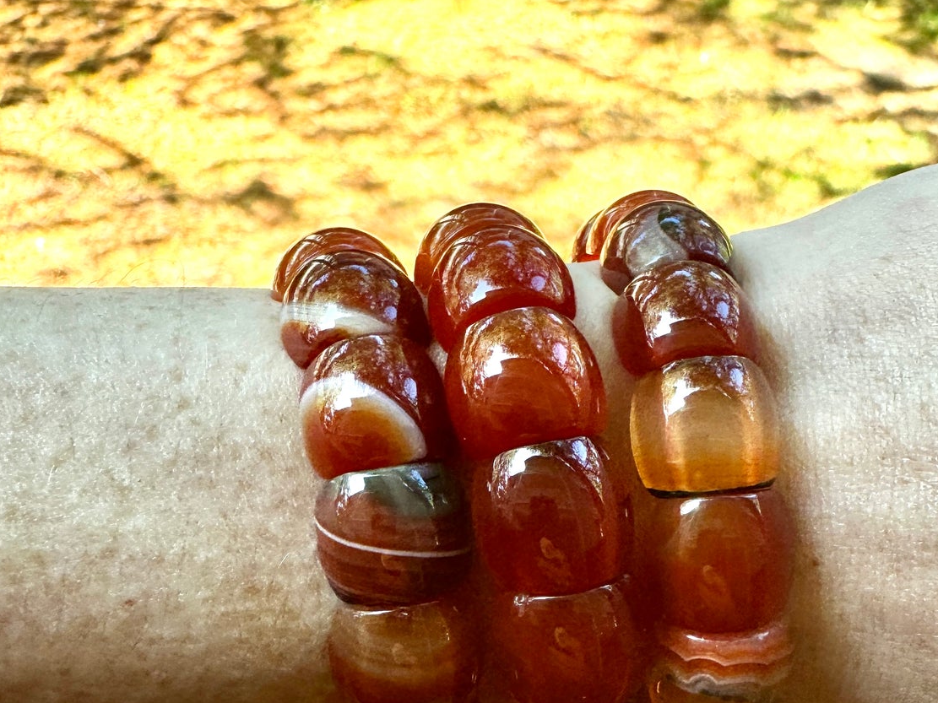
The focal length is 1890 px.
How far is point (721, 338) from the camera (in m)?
0.200
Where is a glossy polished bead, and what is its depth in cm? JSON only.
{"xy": [523, 381], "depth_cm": 19.3}
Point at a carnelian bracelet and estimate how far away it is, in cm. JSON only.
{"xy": [542, 528], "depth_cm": 19.2}
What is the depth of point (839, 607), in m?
0.203
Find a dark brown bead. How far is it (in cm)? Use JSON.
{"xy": [553, 516], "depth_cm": 19.2}
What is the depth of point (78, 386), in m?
0.202
